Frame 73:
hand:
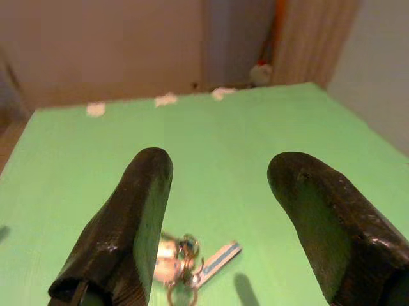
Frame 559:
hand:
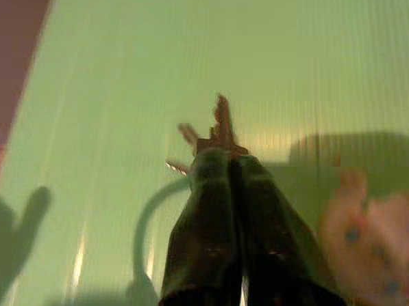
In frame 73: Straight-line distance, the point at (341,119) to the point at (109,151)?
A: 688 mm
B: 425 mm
B

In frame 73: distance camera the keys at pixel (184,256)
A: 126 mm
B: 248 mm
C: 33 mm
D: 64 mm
B

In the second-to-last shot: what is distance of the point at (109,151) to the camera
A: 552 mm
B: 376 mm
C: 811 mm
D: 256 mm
B

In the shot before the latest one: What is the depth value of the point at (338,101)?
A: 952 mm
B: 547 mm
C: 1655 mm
B

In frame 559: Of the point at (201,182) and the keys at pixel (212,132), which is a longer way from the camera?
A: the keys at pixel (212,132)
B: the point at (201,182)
A

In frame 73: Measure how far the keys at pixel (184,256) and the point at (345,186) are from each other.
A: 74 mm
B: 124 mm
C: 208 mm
C

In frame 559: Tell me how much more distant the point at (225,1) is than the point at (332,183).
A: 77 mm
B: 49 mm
B

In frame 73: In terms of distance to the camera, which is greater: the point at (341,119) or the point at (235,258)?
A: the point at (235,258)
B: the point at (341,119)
B

